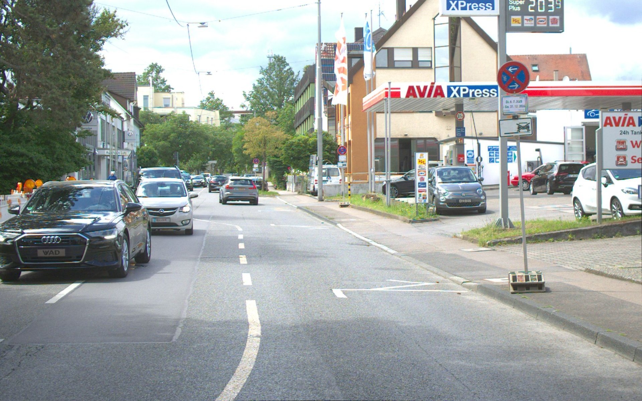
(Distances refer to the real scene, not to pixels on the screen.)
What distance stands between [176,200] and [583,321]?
18.9 meters

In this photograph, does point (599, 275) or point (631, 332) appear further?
point (599, 275)

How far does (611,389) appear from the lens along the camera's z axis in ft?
27.7

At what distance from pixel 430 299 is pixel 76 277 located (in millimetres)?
5517

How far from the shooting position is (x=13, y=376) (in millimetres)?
8652

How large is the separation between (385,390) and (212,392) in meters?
1.22

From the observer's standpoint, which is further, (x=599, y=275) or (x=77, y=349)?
(x=599, y=275)

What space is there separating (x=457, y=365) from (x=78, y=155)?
46.2 m

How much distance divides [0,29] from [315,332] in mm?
39908

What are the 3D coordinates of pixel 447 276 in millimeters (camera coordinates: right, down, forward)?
(2022, 1257, 17985)

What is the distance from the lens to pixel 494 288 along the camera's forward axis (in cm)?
1510

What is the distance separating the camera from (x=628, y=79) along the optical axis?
45260 mm

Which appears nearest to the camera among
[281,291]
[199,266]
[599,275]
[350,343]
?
[350,343]

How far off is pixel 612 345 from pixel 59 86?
3572 cm

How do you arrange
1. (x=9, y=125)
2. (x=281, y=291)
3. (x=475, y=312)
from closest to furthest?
(x=475, y=312), (x=281, y=291), (x=9, y=125)

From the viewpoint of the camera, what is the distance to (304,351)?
991 cm

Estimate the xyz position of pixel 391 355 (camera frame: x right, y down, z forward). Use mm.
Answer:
(622, 1357, 9840)

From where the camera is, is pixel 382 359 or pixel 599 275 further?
pixel 599 275

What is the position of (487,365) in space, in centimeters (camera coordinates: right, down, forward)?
(137, 137, 934)

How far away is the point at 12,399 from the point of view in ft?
25.3

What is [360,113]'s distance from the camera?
243 feet

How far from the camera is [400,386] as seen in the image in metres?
8.43

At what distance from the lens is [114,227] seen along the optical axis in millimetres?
16698
